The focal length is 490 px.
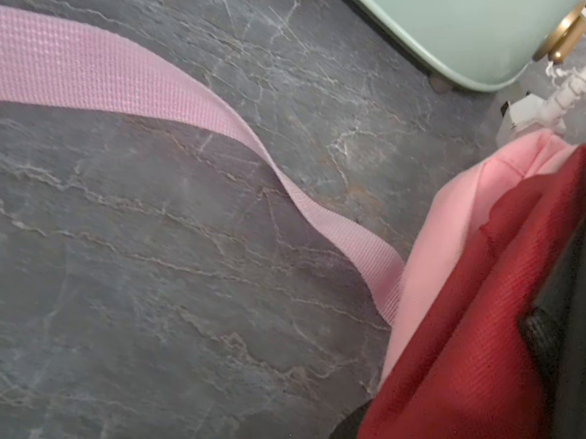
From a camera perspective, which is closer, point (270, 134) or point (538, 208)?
point (538, 208)

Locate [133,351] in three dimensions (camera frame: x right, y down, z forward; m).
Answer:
(-0.045, 0.039, 0.164)

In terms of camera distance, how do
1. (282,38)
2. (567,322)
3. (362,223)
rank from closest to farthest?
(567,322) → (362,223) → (282,38)

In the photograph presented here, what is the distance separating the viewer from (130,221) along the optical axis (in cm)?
18.4

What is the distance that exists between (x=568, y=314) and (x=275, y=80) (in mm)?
164

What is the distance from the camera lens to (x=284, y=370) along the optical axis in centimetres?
17.3

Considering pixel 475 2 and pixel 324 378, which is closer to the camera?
pixel 324 378

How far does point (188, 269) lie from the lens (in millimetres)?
182

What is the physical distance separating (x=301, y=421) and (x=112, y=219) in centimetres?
8.6

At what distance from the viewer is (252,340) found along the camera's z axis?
175 millimetres

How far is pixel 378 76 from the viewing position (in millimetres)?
256

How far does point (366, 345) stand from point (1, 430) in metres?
0.11

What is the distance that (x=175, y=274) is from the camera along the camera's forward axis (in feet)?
0.59

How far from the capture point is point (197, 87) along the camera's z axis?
0.702 ft

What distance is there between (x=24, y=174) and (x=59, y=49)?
0.155 feet

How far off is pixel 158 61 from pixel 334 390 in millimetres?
132

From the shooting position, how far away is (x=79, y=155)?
0.625 ft

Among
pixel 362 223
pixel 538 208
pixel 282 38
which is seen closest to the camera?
pixel 538 208

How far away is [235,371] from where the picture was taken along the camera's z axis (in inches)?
6.64

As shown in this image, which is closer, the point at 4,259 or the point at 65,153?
the point at 4,259

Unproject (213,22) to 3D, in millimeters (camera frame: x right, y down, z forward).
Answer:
(-28, -74, 236)

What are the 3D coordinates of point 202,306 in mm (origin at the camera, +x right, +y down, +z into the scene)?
(-28, 28, 177)

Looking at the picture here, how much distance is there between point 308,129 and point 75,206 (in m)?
0.09
